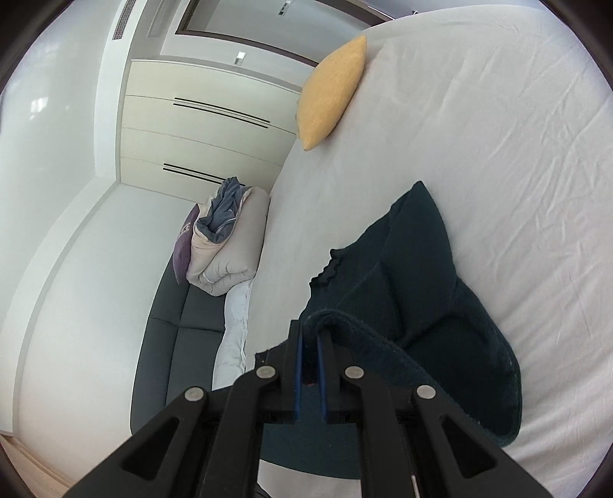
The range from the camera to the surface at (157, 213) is 220cm.
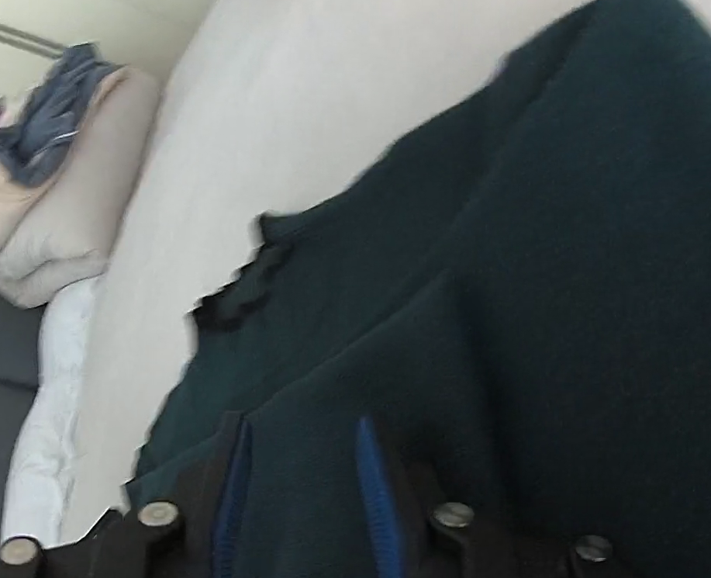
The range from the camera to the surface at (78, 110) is 102cm.
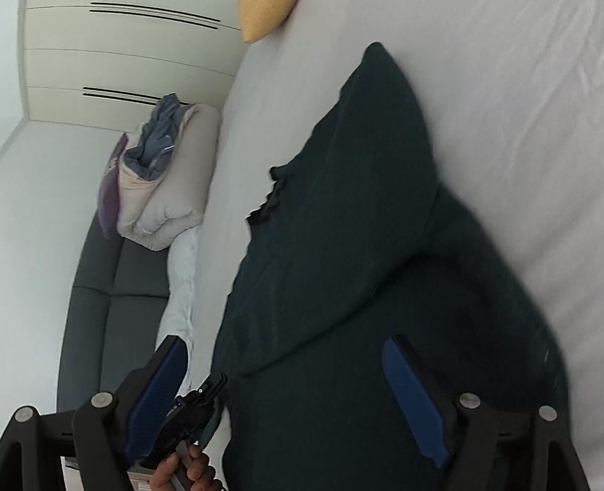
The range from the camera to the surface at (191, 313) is 111cm.
